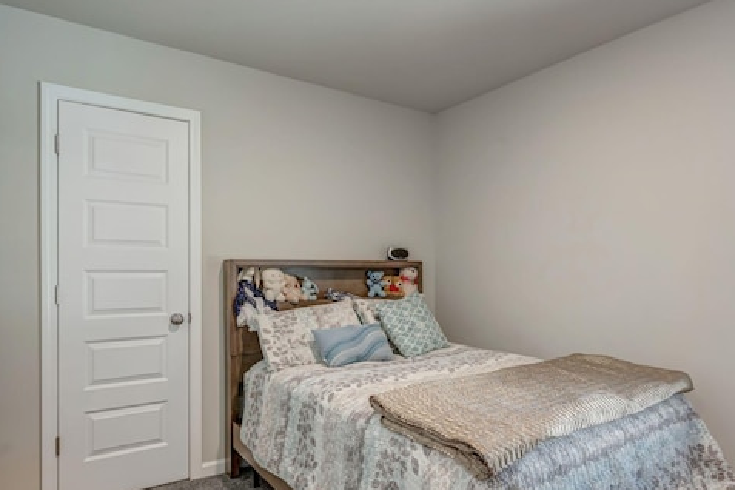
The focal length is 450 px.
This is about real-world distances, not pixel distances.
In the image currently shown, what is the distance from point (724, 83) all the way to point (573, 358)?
4.95 feet

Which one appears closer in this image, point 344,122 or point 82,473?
point 82,473

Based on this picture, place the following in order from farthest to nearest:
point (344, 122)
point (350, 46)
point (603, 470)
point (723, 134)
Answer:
point (344, 122)
point (350, 46)
point (723, 134)
point (603, 470)

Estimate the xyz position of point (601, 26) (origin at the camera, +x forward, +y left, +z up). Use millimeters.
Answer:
(2465, -1275, 1178)

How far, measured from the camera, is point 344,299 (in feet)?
10.3

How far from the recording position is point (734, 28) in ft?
6.91

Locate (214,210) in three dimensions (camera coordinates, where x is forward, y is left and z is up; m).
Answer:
(2.90, 0.94, 0.21)

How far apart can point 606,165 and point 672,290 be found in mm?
799

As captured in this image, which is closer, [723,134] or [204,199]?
[723,134]

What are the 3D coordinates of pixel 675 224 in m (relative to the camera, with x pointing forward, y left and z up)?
(2.27, -1.60, 0.11)

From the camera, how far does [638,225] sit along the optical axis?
2.44 m

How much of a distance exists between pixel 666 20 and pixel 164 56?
9.18 feet

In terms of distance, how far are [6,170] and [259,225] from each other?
130cm

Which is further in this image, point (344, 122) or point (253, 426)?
point (344, 122)

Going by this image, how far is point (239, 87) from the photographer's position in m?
3.03

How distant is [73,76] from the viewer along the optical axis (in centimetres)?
256

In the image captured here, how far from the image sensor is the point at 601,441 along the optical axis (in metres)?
1.47

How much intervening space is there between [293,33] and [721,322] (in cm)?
267

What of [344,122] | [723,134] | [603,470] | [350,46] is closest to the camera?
[603,470]

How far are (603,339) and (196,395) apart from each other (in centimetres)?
245

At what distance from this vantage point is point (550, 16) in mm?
2368

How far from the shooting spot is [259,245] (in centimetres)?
304

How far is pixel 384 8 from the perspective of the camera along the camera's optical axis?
2.35 m
